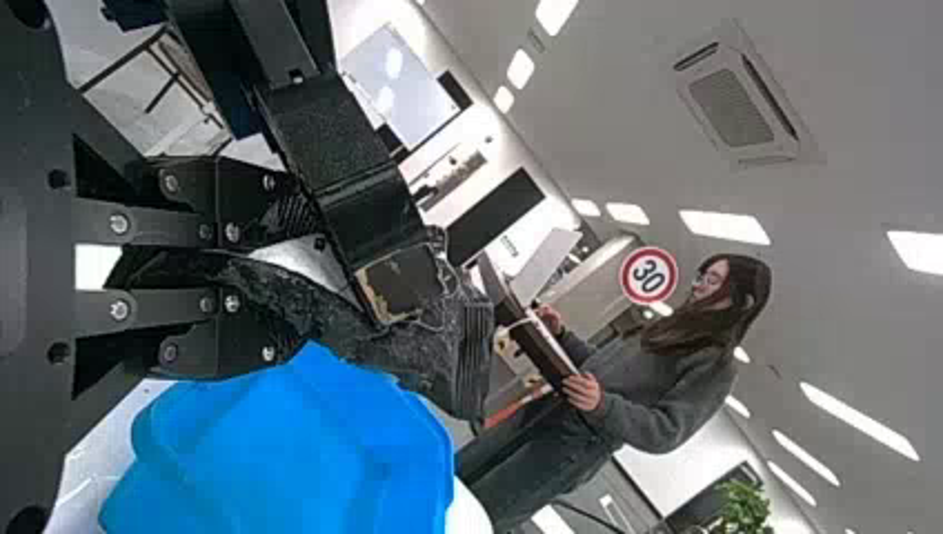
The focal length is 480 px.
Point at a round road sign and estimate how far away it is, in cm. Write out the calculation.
Pixel: (648, 274)
Edges: (621, 275), (677, 275)
Apparent size = 677 - 621 = 56 px
Actual size ≈ 42.0 cm
Distance from the camera = focal length · actual size / apparent size = 480 · 42.0 / 56 = 360.0 cm
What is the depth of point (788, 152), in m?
2.93
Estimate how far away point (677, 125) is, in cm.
377.7
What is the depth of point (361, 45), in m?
6.72
